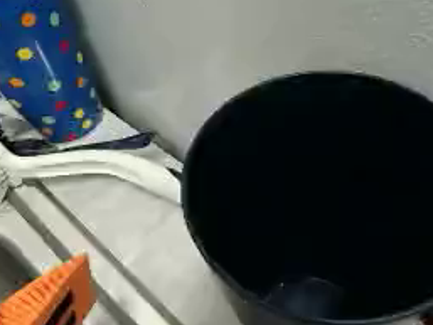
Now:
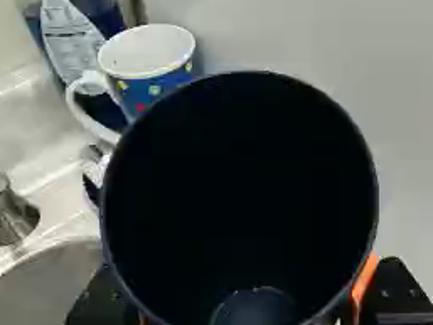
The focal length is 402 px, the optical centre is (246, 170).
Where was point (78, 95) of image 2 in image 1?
out of view
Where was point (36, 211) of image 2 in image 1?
out of view
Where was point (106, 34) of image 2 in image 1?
out of view
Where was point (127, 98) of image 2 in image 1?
out of view
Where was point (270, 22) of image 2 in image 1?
out of view
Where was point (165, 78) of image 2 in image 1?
out of view
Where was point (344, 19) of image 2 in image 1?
out of view
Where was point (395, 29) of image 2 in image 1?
out of view
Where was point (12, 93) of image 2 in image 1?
out of view
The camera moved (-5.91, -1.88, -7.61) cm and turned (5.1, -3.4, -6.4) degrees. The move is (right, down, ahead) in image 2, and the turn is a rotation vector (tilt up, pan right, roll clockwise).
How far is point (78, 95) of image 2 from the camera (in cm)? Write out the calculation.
In image 1: out of view, so can't triangulate
Depth by eye ~ 38.8 cm
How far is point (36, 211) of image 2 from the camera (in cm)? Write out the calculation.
In image 1: out of view, so can't triangulate
Depth by eye ~ 42.3 cm
